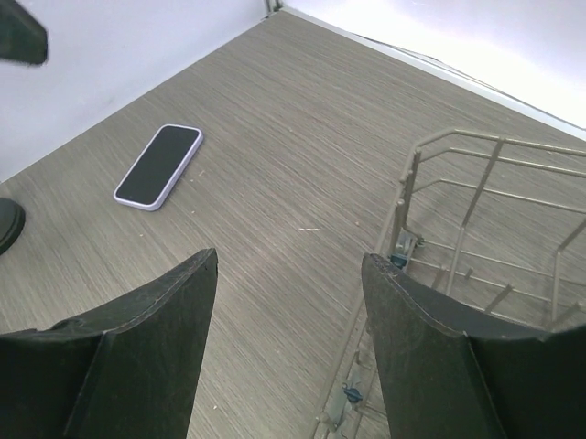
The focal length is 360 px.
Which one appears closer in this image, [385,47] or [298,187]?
[298,187]

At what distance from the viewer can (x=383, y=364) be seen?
115mm

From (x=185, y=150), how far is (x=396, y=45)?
0.411 meters

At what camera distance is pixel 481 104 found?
0.504m

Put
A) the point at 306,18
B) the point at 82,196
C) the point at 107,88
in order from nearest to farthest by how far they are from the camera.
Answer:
the point at 82,196 < the point at 107,88 < the point at 306,18

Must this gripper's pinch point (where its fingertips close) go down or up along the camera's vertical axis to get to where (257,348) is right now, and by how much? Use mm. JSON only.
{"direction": "down", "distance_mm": 115}

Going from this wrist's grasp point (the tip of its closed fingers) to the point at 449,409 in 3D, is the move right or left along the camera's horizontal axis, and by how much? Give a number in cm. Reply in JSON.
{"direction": "right", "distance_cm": 3.3}

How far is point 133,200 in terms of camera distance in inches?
19.17

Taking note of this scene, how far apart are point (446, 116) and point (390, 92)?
0.307 ft

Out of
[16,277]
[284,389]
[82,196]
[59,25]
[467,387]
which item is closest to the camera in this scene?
[467,387]

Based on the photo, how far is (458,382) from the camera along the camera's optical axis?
6.3cm

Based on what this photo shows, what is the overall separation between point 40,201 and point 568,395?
0.638 metres

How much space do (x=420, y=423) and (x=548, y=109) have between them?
573mm

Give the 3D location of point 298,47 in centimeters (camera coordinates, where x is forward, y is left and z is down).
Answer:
(64.7, -0.7, -31.2)

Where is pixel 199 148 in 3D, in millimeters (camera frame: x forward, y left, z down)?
(540, 143, -106)

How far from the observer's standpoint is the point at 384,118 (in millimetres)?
519

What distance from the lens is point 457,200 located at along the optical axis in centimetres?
42.7

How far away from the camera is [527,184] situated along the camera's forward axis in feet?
1.395

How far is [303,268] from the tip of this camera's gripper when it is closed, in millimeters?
261

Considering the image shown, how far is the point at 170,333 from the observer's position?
3.81 inches

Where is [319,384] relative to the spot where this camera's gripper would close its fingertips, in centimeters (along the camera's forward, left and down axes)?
(19.0, -2.6, 14.0)

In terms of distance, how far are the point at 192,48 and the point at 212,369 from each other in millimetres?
633

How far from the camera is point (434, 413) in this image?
0.245 feet

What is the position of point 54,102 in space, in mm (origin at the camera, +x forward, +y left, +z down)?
(616, 417, -202)

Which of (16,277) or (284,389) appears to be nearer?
(284,389)

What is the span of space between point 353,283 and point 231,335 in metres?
0.142

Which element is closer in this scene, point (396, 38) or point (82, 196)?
point (82, 196)
